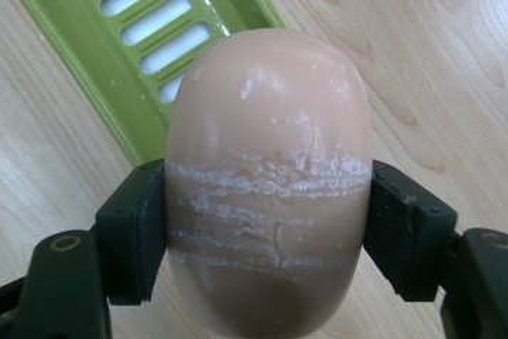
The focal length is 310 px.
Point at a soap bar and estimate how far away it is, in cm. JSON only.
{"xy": [268, 156], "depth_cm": 7.3}
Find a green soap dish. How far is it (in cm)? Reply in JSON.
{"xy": [128, 43], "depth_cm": 16.1}
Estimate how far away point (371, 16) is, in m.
0.178
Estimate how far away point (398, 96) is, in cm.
18.1
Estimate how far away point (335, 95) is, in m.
0.075
